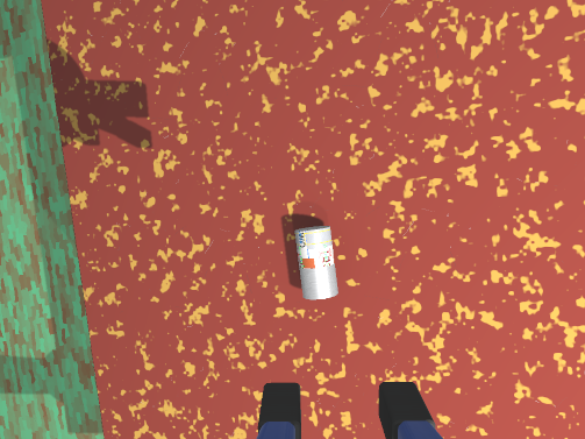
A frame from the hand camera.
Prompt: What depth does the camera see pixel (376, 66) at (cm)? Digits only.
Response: 32.8

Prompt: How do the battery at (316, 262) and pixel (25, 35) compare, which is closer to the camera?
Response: battery at (316, 262)

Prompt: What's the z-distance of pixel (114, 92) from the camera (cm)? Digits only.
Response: 37.6

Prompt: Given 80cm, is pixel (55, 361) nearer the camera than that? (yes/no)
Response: No

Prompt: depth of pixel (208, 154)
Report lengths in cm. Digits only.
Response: 36.2

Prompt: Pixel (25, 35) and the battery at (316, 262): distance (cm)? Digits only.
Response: 137.3

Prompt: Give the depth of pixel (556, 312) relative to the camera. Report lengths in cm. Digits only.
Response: 31.5

